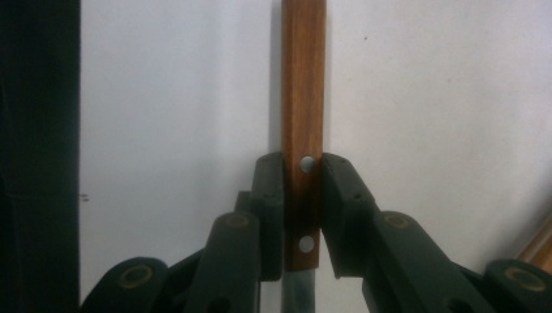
[INFO] point-to-point distance the knife located at (x=302, y=85)–the white desk located at (x=422, y=98) (cm): 5.9
[INFO] point-to-point distance pixel (x=173, y=26)–pixel (x=14, y=198) (cm): 8.5
[INFO] point-to-point distance pixel (x=526, y=191)–pixel (x=93, y=153) (cm): 18.0
